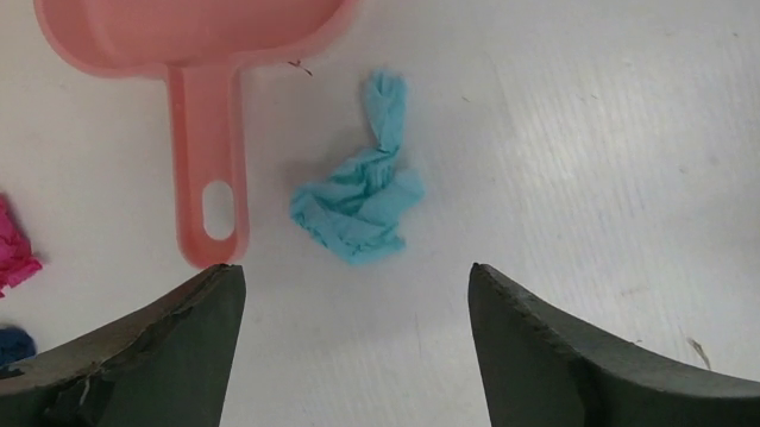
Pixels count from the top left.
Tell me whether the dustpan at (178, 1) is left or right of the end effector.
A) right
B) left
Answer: B
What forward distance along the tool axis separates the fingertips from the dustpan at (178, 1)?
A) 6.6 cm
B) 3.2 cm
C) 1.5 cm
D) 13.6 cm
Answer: D
